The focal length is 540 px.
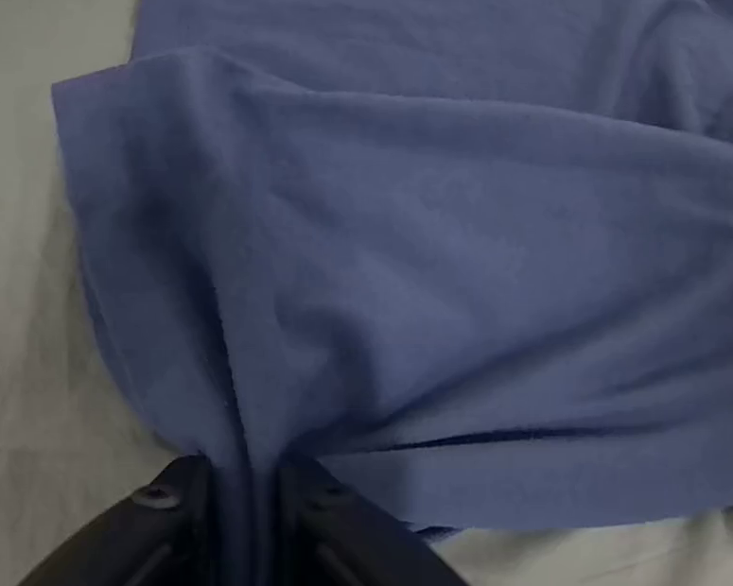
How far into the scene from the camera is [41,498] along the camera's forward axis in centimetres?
11.8

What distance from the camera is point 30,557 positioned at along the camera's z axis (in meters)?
0.110

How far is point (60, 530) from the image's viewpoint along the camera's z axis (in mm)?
115

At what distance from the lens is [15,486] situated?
0.117 m

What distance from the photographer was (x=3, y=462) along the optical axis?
119 mm

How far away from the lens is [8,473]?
0.388 feet
